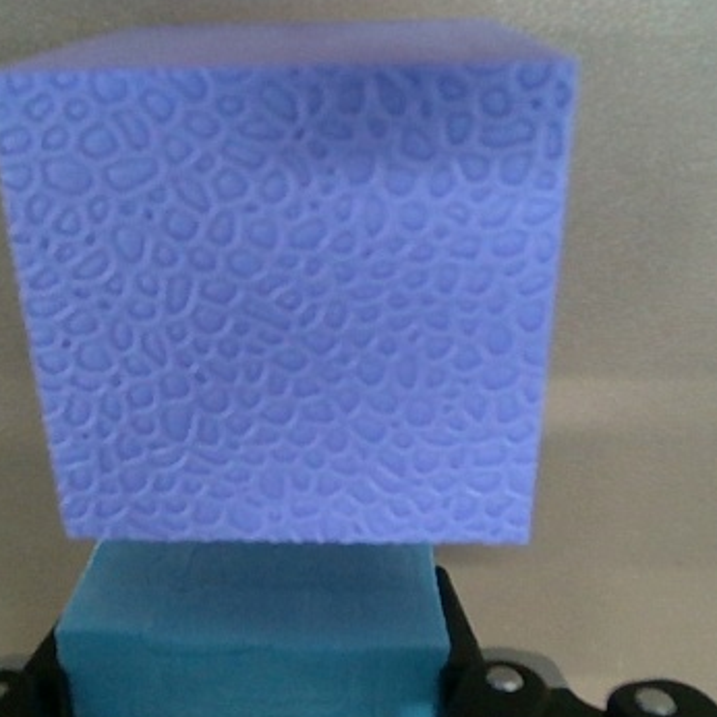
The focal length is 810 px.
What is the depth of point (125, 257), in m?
0.09
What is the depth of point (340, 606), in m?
0.13
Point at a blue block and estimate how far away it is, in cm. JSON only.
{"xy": [255, 676], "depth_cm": 11.8}
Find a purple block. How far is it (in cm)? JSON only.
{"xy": [287, 231], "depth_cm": 8.3}
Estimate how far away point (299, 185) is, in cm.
8.1
